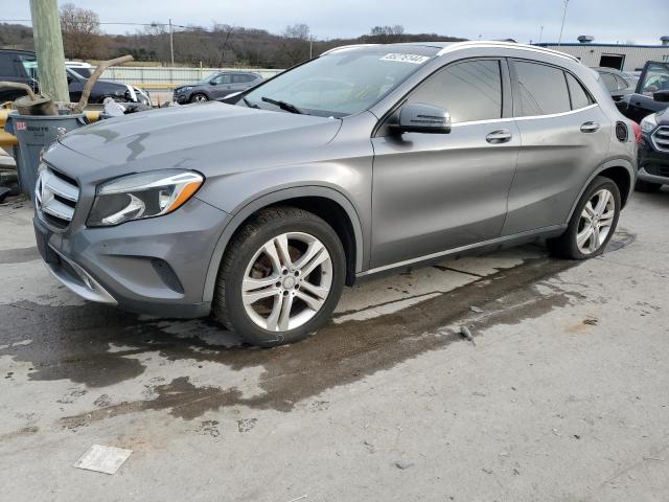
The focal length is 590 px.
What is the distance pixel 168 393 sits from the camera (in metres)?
2.86

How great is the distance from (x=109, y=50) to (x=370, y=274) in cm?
4660

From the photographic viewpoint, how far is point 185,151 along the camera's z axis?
9.57 ft

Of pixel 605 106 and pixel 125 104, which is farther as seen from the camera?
pixel 125 104

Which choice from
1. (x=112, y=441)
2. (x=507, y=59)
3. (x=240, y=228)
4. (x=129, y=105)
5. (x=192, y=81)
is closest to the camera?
(x=112, y=441)

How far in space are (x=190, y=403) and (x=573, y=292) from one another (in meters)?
2.97

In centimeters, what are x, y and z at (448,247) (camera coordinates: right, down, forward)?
(76, -2, 392)

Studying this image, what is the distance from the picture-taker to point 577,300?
167 inches

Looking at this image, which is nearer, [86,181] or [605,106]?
[86,181]

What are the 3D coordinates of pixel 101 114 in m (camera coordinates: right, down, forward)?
(-2.62, -1.53, 6.62)

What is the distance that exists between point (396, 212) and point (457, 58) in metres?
1.15

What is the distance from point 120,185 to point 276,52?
159 feet

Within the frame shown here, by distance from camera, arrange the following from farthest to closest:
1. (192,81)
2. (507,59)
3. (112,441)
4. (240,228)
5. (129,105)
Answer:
(192,81), (129,105), (507,59), (240,228), (112,441)

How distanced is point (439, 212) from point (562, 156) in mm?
1358

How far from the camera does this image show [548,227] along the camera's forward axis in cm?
461

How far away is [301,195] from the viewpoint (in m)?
3.07

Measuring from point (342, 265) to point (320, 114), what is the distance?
0.92m

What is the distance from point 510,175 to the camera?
13.4 ft

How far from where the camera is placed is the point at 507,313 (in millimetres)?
3961

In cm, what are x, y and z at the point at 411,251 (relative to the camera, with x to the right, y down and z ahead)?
(48, 0, 368)

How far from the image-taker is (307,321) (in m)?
3.37

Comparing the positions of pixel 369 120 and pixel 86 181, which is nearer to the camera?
pixel 86 181

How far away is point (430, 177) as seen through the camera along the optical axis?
142 inches
